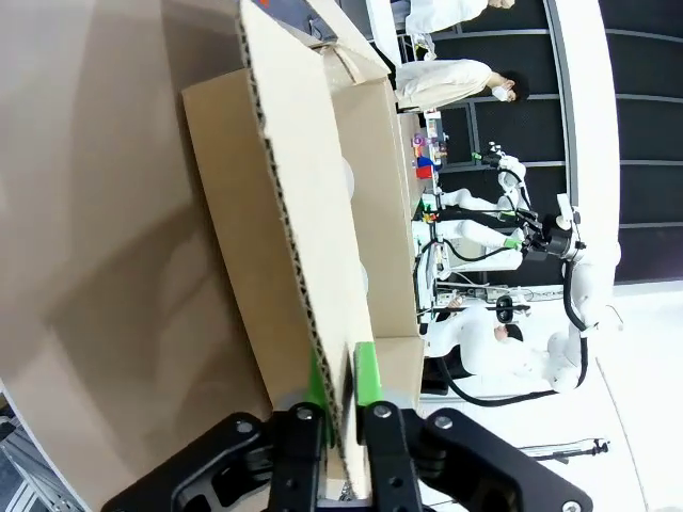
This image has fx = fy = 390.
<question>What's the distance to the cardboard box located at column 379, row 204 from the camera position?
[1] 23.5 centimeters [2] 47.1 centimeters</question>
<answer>[2] 47.1 centimeters</answer>
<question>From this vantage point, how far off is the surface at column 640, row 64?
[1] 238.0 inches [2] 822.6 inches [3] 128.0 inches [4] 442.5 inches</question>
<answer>[3] 128.0 inches</answer>
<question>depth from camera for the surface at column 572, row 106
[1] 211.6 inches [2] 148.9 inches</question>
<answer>[2] 148.9 inches</answer>
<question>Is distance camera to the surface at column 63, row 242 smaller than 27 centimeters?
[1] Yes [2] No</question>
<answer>[1] Yes</answer>
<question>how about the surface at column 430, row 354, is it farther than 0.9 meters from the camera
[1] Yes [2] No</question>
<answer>[1] Yes</answer>
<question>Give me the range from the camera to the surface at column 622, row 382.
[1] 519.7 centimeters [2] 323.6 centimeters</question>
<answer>[2] 323.6 centimeters</answer>
